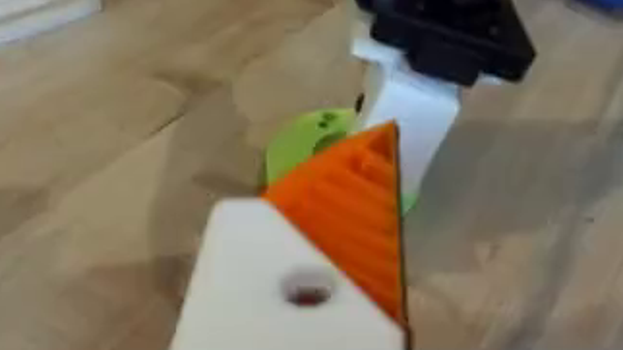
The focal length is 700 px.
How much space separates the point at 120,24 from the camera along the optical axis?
1.725 ft

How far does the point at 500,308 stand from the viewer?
13.59 inches

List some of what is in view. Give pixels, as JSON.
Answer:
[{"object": "disc", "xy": [306, 140]}]

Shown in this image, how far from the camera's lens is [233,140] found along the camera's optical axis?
43.3cm

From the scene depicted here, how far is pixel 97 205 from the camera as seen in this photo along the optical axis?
392 millimetres

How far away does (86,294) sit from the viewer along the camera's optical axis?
1.149 ft

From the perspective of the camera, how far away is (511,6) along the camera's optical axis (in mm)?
283

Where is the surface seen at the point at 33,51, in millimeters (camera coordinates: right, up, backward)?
(-185, 84, -497)

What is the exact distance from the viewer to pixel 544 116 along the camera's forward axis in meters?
0.460

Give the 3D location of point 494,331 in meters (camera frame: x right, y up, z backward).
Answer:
(0.087, -0.075, -0.335)

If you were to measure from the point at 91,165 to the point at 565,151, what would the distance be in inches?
11.18

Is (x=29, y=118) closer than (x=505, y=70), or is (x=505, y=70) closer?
(x=505, y=70)

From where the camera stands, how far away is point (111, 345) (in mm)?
330

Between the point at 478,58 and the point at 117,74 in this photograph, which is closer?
the point at 478,58

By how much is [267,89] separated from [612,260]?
0.241 meters

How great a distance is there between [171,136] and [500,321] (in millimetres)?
220

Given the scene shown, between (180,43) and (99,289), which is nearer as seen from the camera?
(99,289)

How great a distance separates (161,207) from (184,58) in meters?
0.144
